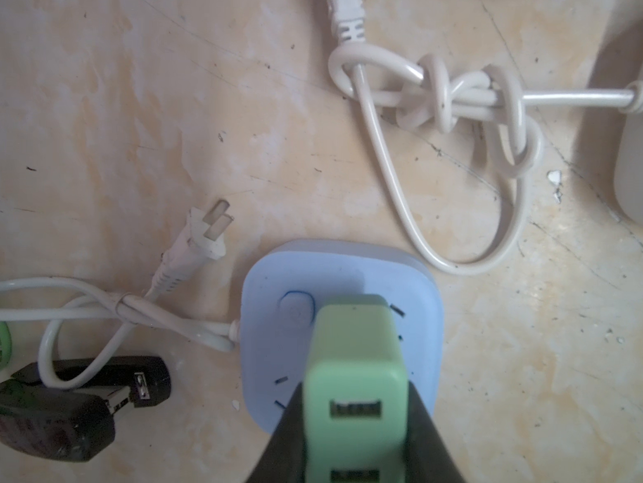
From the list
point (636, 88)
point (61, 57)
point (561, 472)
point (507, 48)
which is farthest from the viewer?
point (61, 57)

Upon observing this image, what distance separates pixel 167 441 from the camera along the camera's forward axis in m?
0.21

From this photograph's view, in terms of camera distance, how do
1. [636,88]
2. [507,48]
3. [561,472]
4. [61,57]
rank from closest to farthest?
[636,88] → [507,48] → [561,472] → [61,57]

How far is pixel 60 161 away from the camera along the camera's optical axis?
18.8 cm

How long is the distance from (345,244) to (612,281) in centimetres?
13.6

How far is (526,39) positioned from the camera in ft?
0.38

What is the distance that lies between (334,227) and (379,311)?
0.234 feet

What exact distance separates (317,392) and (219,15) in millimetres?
170

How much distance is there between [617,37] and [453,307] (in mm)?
137

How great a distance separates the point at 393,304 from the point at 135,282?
0.16 metres

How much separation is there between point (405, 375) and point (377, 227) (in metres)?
0.09

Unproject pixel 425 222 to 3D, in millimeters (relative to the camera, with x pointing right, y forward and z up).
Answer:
(56, 142, 9)

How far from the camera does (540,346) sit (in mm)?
138

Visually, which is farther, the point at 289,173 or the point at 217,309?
the point at 217,309

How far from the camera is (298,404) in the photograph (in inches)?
3.17

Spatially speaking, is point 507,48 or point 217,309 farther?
point 217,309

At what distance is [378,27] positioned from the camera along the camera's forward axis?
5.14 inches

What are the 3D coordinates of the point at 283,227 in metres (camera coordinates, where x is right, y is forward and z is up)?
(-0.020, 0.161, 0.008)

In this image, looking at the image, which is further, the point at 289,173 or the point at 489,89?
the point at 289,173

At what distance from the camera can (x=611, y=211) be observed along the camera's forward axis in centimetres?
11.8

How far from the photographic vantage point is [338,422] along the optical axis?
0.221 feet

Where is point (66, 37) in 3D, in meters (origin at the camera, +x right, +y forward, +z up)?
(-0.138, 0.171, 0.105)

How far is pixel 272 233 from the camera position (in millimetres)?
164
